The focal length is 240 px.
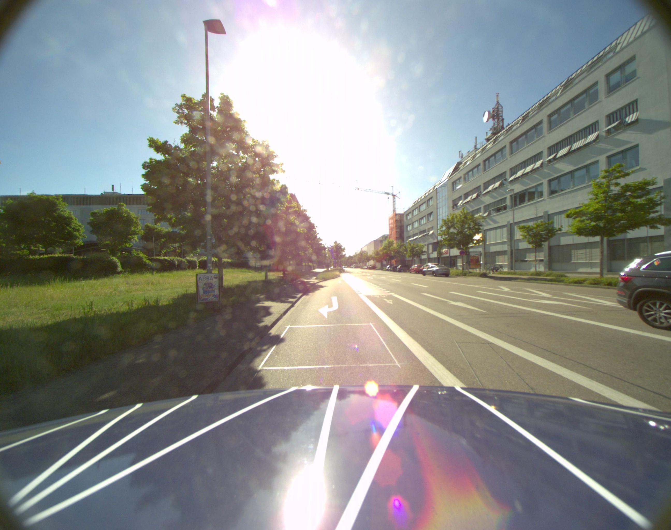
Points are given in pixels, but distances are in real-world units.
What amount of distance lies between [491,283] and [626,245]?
12355 mm

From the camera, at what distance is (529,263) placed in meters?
28.9

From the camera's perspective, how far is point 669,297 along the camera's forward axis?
4670 mm

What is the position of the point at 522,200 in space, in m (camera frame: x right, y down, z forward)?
(24.84, -8.96, 31.46)

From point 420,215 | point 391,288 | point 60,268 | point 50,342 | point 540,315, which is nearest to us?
point 50,342

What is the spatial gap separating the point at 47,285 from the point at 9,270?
10.1 m

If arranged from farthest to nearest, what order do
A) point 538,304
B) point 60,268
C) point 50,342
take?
point 60,268, point 538,304, point 50,342

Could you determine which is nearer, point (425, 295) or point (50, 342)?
point (50, 342)

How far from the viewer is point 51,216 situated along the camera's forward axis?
82.7ft

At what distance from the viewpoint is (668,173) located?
1658cm

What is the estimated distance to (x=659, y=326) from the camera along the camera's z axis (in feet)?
16.0

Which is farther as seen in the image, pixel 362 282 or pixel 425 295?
pixel 362 282

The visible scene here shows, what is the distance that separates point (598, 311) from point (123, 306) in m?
16.1

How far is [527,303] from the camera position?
913 centimetres

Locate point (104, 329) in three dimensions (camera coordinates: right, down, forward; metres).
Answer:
(-4.56, 1.21, 4.63)

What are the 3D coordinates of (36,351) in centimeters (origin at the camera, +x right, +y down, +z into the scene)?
(-450, 126, 353)

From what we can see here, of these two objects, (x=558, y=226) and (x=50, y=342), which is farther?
(x=558, y=226)

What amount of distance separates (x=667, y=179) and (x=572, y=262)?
351 inches

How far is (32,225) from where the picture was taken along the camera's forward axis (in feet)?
77.6

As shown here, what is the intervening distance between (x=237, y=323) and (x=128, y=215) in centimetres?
2911

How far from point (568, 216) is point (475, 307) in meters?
11.6

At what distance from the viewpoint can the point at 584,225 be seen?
15.4 m

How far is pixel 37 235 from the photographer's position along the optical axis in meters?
24.5
